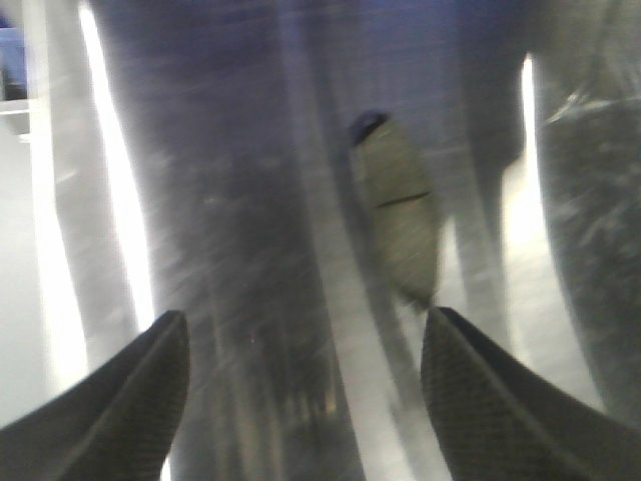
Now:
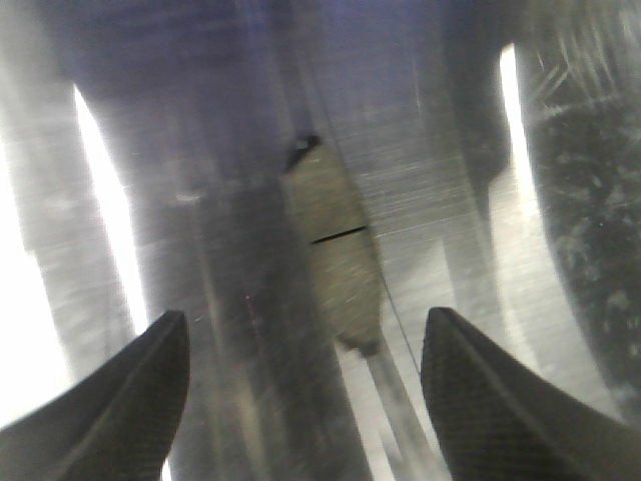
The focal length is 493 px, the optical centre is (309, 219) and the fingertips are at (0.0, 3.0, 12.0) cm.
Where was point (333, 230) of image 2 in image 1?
[399, 195]
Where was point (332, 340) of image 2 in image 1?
[394, 292]
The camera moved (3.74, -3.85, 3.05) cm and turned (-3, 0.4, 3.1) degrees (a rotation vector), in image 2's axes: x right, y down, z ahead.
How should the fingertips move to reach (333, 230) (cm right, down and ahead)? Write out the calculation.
Match in image 1: (399, 195)
Lens distortion: small
With the camera's turn undone = (399, 195) rotated by (3, -0.4, -3.1) degrees = (394, 164)
Shift in y = 164 − 230 = -66 px
Pixels from centre = 164 − 219 = -55 px
Depth = (focal length × move down − pixels from centre × move ahead) ÷ shift = (493 × (-3.85) − (-55) × 3.05) ÷ (-66) = (-1898.05 − (-167.75)) ÷ (-66) = -1730.3 ÷ (-66) = 26.2 cm
Right of the camera = (x − centre x) × depth ÷ focal length = (333 − 309) × 26.2 ÷ 493 = 1.3 cm
Down from the camera = (y − centre y) × depth ÷ focal length = (230 − 219) × 26.2 ÷ 493 = 0.6 cm
From the fingertips = (right, down, depth) − fingertips = (1.3, 0.6, 26.2) − (0.0, 3.0, 12.0) = (1.3, -2.4, 14.2) cm
Between the fingers? no
